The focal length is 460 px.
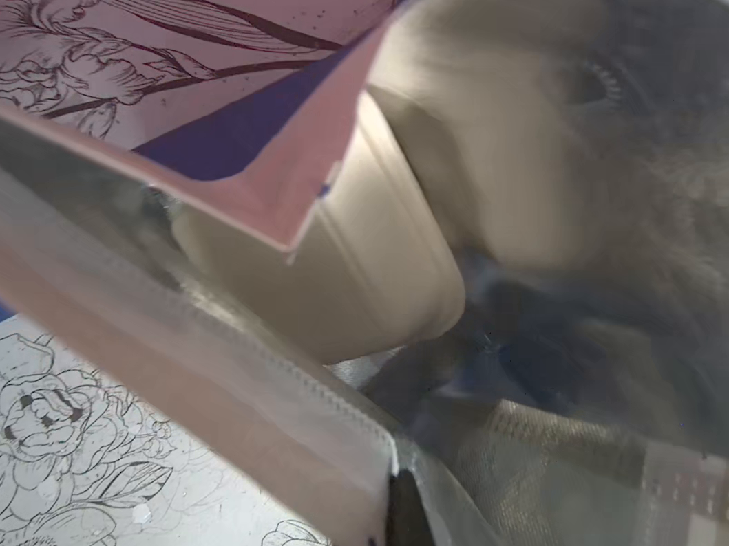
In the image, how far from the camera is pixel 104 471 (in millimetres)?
318

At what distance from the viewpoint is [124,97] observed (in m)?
0.312

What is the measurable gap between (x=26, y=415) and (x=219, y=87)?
233mm

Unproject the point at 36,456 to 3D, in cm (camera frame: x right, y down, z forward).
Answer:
(-20.2, 10.5, 30.6)

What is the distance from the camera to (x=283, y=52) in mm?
343

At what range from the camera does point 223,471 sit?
0.341 m

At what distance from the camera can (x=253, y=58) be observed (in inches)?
13.26

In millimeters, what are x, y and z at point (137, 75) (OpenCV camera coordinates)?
(-154, -127, 314)

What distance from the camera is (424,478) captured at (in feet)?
0.355

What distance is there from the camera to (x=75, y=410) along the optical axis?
31.2 cm

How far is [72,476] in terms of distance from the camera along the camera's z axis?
313 millimetres

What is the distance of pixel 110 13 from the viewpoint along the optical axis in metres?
0.307

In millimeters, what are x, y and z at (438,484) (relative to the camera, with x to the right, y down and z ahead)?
(23, 61, 148)
